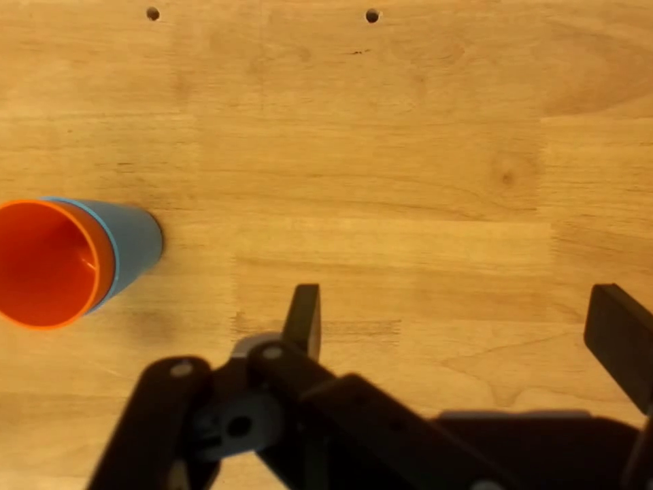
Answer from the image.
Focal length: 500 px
[request] Pixel (119, 215) vs pixel (7, 77): is the first one nearer the camera? (Y/N)
[reply] Y
[request] Tell me how far into the scene pixel (335, 56) sits, measured from the camera. In centimeters, please.
[reply] approx. 36.0 centimetres
[request] How far do you reckon pixel (7, 77) is from pixel (119, 215)? In centimeters, please.
[reply] approx. 15.9 centimetres
[request] What's the spatial distance between pixel (286, 82) and pixel (607, 144)? In centimeters, please.
[reply] approx. 23.4 centimetres
